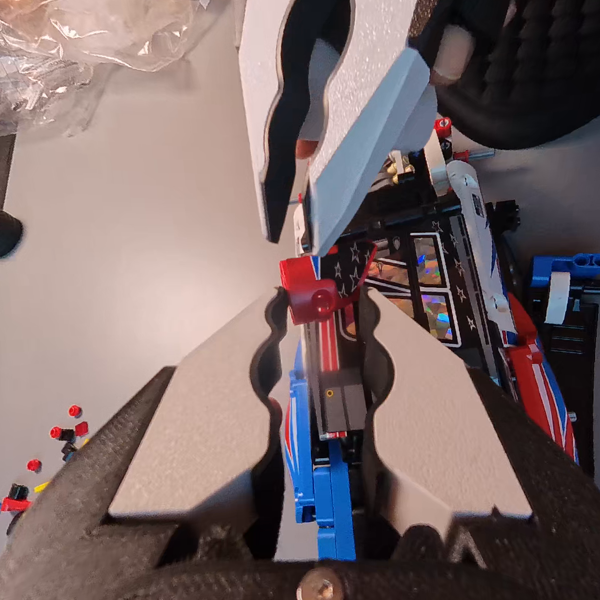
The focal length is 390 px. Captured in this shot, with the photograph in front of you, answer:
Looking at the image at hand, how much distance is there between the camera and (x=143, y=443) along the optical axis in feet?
0.25

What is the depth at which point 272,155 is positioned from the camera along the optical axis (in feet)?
0.45

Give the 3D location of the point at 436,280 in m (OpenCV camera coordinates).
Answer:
(0.055, -0.007, 0.152)

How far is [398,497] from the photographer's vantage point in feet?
0.21

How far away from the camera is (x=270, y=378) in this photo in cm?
10.5

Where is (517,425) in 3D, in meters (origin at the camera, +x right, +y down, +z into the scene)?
(0.045, 0.026, 0.075)

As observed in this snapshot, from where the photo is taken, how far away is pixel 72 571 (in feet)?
0.18

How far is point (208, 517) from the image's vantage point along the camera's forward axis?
0.205 ft

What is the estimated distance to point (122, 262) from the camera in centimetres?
32.7

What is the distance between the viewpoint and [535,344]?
155 mm

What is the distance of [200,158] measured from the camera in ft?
1.11
